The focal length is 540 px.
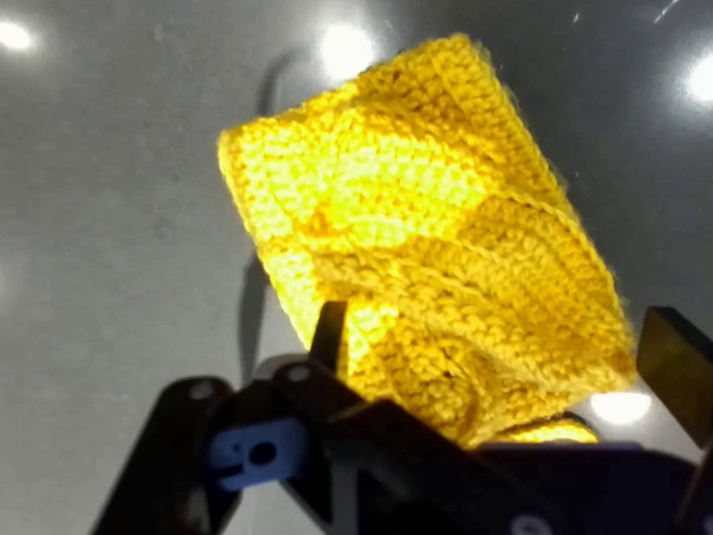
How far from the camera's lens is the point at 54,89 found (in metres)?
0.28

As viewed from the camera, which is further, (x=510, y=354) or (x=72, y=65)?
(x=72, y=65)

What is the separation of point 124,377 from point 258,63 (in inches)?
6.81

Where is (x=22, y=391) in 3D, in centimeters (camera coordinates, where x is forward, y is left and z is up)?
(30.0, 17.5, -6.5)

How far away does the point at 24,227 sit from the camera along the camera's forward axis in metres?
0.29

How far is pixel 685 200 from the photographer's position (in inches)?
9.58

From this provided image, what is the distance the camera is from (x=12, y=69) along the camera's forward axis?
0.933 ft

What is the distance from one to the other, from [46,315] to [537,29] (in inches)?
11.11

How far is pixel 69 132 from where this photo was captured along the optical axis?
0.28m

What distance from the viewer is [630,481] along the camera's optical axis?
8.5 cm

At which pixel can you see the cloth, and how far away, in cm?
(425, 222), 17.4 cm

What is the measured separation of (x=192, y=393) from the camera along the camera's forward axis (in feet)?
0.35

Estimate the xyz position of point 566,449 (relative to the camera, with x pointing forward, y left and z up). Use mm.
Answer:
(94, -37, -32)

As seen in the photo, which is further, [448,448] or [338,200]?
[338,200]

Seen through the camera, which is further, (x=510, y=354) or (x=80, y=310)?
(x=80, y=310)

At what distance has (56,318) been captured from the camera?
29.3 cm

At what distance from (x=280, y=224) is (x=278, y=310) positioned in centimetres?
10.4

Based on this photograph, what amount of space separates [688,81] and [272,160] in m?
0.20
